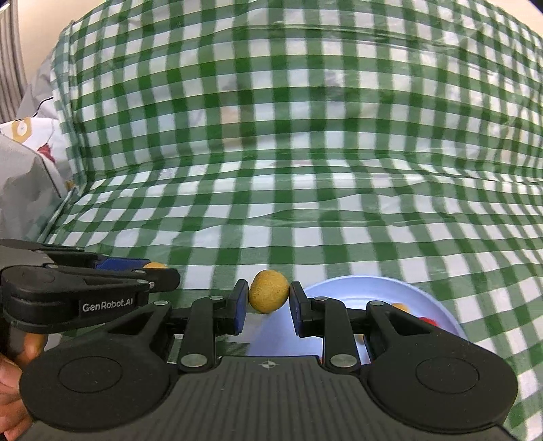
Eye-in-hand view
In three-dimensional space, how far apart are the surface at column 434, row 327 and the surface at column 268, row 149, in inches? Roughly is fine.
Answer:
16
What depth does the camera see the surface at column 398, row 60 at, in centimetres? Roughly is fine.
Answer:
33
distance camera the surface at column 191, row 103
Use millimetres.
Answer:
398
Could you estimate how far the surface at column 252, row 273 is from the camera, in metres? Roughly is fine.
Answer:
0.27
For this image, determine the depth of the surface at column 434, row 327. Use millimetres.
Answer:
65
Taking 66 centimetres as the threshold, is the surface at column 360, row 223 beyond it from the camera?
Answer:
No
